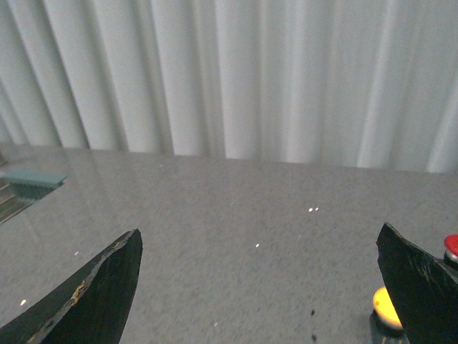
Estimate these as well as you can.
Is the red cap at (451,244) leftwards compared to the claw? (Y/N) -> N.
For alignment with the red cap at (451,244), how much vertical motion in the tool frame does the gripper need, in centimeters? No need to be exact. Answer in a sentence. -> Jog 15 cm down.
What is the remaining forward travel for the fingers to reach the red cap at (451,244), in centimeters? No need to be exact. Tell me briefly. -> Something like 15 cm.
